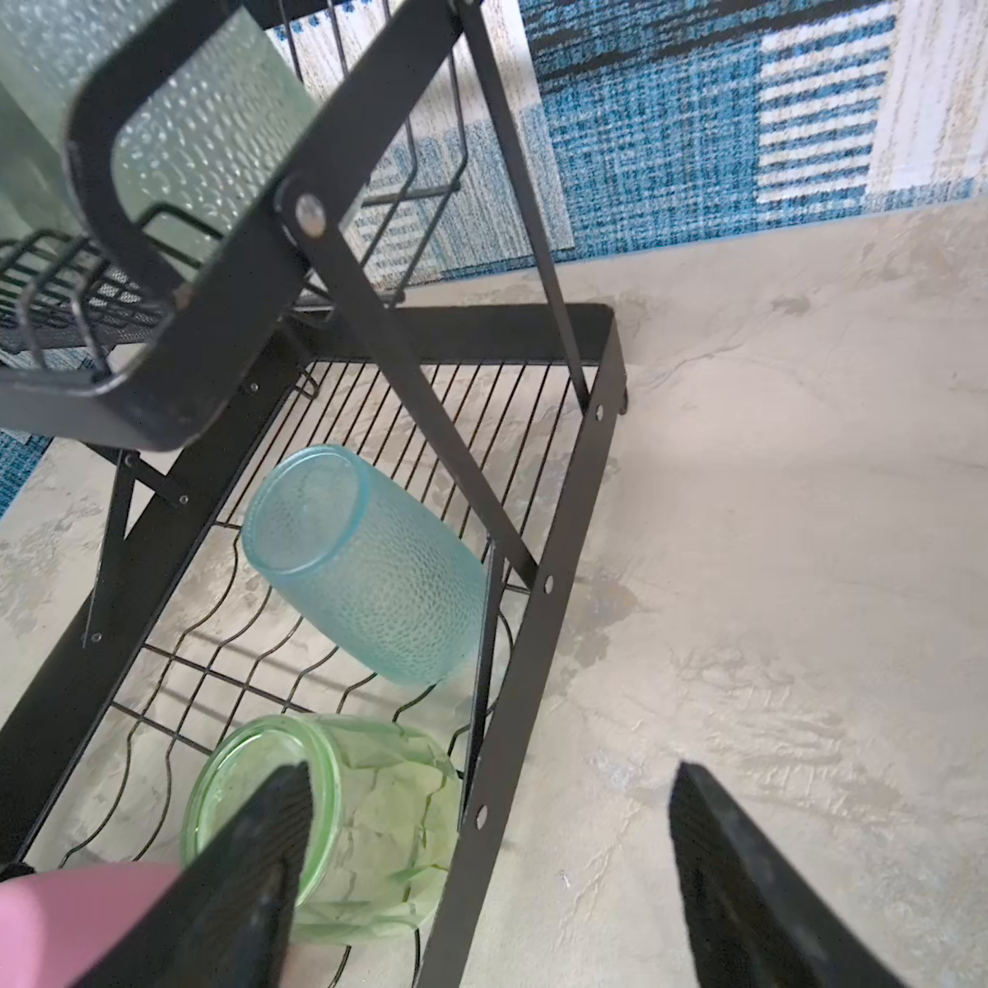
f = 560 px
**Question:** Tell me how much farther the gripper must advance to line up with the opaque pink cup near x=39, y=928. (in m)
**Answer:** That'd be 0.044m.

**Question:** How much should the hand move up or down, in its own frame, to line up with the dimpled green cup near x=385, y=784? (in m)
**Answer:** The gripper's vertical error to the dimpled green cup near x=385, y=784, expressed in its own frame, is 0.101m down.

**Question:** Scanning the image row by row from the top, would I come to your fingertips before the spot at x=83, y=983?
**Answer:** Yes.

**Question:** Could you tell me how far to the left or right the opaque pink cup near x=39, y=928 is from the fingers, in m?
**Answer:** About 0.149m left, I think.

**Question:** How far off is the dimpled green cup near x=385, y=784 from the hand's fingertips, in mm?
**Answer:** The fingertips are 134mm from the dimpled green cup near x=385, y=784.

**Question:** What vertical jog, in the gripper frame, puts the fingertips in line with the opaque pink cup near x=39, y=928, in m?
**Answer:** The up/down offset of the opaque pink cup near x=39, y=928 from the tool axis, in gripper coordinates, is 0.119m down.

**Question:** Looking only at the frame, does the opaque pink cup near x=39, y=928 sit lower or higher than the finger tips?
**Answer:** In the frame, the opaque pink cup near x=39, y=928 appears lower than the finger tips.

